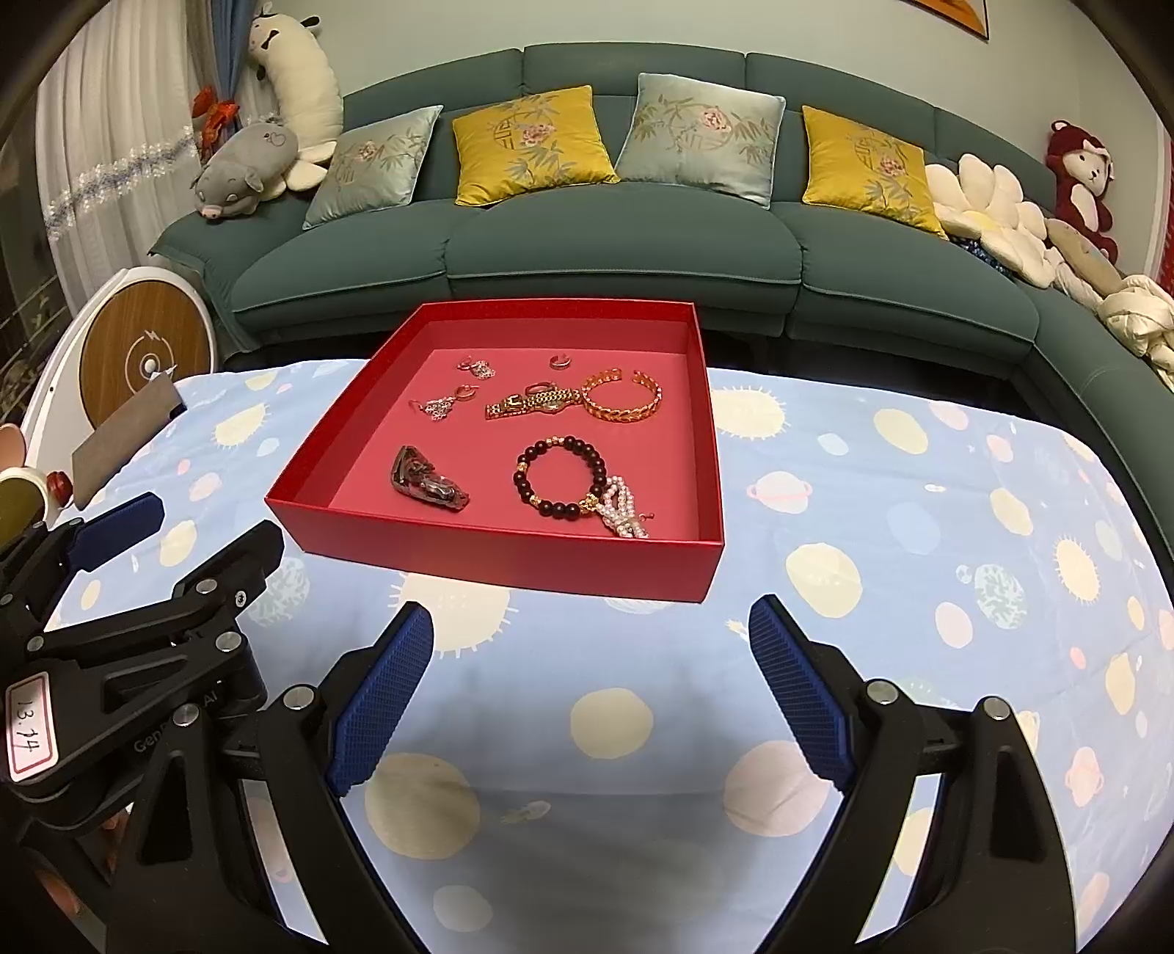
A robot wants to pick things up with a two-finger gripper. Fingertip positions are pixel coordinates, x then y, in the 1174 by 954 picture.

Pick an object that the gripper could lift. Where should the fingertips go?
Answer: [[388, 515], [453, 453]]

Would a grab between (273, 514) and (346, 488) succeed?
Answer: Yes

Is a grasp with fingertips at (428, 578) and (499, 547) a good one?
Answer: No

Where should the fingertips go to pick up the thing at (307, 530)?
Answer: [[682, 468], [726, 473]]

